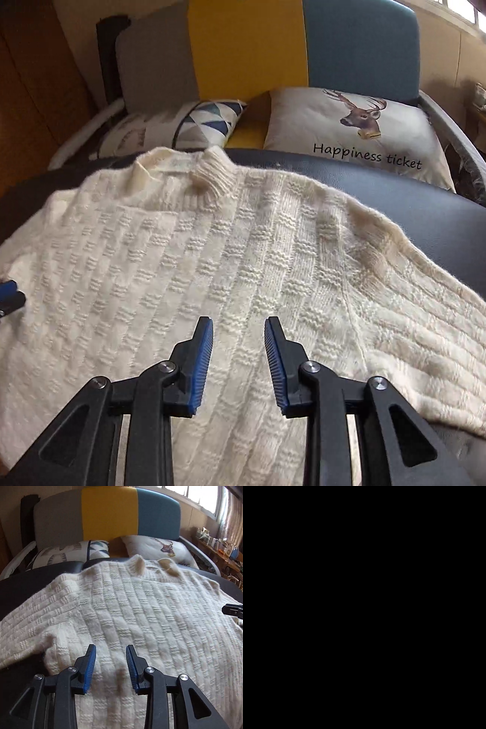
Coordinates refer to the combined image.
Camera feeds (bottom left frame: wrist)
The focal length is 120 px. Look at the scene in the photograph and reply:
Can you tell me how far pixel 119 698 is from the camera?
9.6cm

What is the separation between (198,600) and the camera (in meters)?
0.225

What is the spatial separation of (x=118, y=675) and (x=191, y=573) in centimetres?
33.2

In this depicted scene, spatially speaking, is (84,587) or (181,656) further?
(84,587)

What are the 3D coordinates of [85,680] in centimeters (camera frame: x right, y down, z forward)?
(-2.4, 5.0, 6.5)

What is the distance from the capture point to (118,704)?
0.299ft

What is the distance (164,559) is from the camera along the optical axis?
300mm

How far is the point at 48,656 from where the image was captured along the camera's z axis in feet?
0.372

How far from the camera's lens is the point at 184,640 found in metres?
0.154

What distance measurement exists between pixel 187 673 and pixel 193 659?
2.5cm

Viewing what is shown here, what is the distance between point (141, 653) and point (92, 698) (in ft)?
0.268

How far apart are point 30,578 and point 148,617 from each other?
337 millimetres

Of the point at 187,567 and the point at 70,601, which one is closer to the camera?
the point at 70,601

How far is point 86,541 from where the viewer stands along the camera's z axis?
23.77 inches

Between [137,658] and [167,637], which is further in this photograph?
[167,637]

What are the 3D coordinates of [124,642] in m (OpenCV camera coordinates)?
(0.004, 0.045, 0.143)

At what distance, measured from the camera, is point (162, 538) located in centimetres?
73.5
